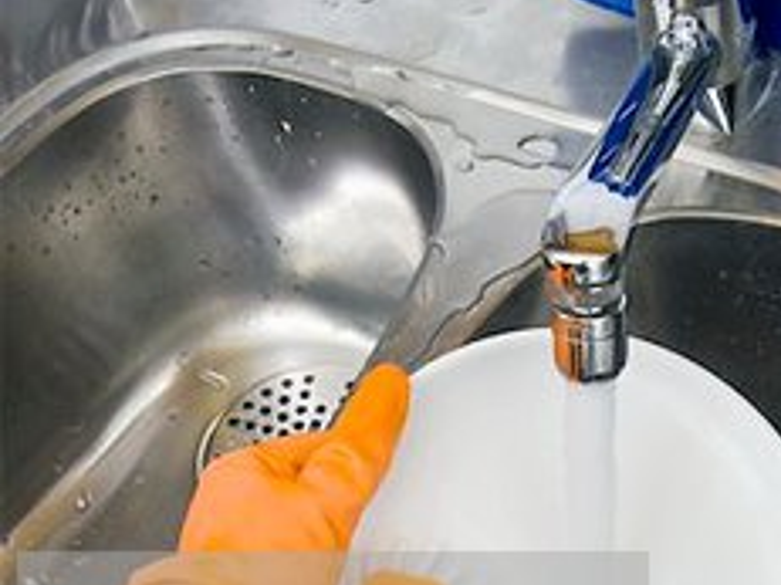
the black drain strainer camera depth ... 146 cm
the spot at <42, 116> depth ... 139 cm
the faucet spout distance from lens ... 111 cm
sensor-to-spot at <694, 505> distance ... 121 cm
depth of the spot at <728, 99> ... 129 cm
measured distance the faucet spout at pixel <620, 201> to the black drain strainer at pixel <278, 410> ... 39 cm
